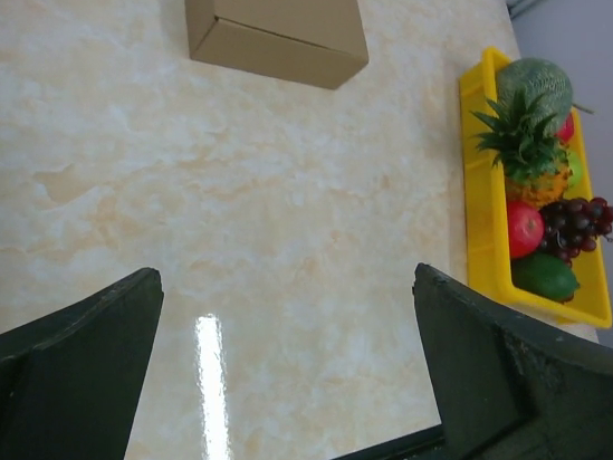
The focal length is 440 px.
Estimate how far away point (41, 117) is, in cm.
33.7
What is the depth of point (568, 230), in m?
0.58
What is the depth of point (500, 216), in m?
0.53
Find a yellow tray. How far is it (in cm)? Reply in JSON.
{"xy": [486, 217], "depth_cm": 55.1}
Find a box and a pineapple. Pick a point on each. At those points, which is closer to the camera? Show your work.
Box: pixel (273, 13), depth ~ 40.7 cm
Pineapple: pixel (530, 155), depth ~ 52.9 cm
Depths: 40.7 < 52.9
Closer to the camera: box
